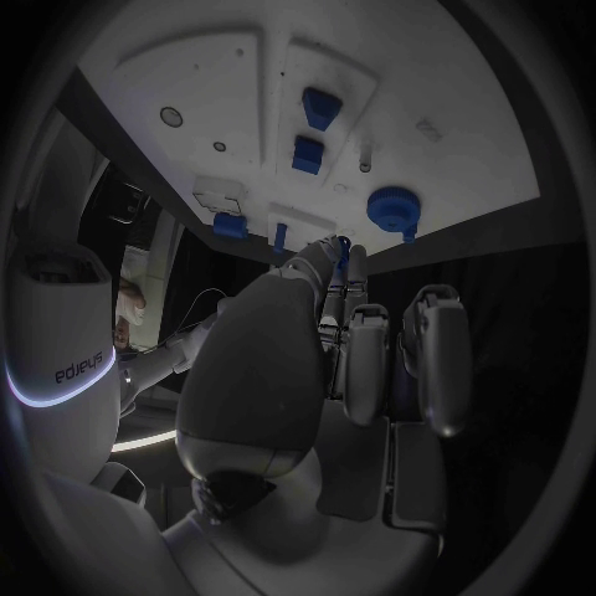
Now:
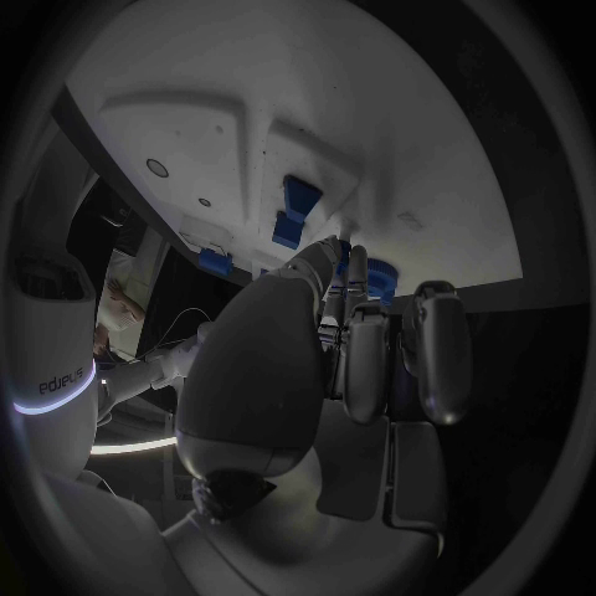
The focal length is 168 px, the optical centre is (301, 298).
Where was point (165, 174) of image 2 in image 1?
[179, 122]
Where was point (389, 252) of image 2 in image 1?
[410, 175]
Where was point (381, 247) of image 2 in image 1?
[402, 169]
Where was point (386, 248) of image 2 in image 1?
[408, 170]
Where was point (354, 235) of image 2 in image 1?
[374, 156]
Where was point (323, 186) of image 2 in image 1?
[342, 95]
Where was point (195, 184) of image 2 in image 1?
[210, 125]
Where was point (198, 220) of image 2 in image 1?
[211, 177]
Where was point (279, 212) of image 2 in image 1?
[298, 138]
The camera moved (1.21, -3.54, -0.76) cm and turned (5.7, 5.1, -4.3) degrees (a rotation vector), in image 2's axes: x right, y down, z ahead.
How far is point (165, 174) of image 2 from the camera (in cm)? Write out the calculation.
Match in image 1: (179, 122)
Lens distortion: too large to triangulate
Estimated depth ≈ 10.2 cm
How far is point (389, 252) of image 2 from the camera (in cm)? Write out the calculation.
Match in image 1: (410, 175)
Lens distortion: too large to triangulate
Estimated depth ≈ 14.2 cm
